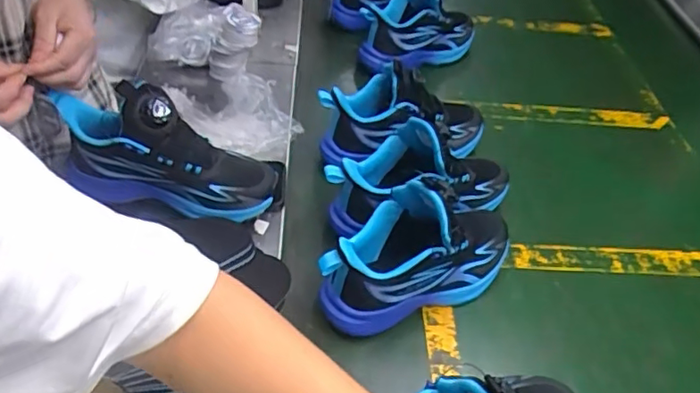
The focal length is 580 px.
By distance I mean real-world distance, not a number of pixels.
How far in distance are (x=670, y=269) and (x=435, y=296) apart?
328mm

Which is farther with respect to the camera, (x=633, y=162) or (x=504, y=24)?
(x=504, y=24)

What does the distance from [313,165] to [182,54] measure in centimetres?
30.1

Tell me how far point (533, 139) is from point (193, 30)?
549mm

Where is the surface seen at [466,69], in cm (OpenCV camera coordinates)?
(20.1, -22.0, 99.6)

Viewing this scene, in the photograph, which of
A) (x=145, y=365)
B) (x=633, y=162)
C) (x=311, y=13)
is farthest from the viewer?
(x=311, y=13)

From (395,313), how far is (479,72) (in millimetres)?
545

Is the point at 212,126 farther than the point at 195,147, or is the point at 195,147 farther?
the point at 212,126

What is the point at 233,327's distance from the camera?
1.057 feet

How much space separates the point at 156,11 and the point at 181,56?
0.159 meters

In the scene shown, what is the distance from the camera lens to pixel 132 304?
0.959 ft

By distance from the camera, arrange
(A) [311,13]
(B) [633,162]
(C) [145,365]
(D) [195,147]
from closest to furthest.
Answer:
(C) [145,365], (D) [195,147], (B) [633,162], (A) [311,13]

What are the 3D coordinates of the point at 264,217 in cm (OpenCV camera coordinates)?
(-10.2, 2.5, 68.9)

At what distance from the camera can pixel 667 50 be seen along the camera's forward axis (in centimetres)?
112.7

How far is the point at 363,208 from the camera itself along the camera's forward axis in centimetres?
64.8

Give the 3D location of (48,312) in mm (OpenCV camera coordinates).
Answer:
(-129, 49, 247)

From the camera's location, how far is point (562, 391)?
52.5cm

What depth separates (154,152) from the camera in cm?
60.4

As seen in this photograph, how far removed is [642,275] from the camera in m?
0.709

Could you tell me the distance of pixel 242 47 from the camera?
835 mm

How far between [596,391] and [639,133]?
0.499 m

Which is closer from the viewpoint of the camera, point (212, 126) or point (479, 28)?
point (212, 126)

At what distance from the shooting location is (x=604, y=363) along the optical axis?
1.989 ft
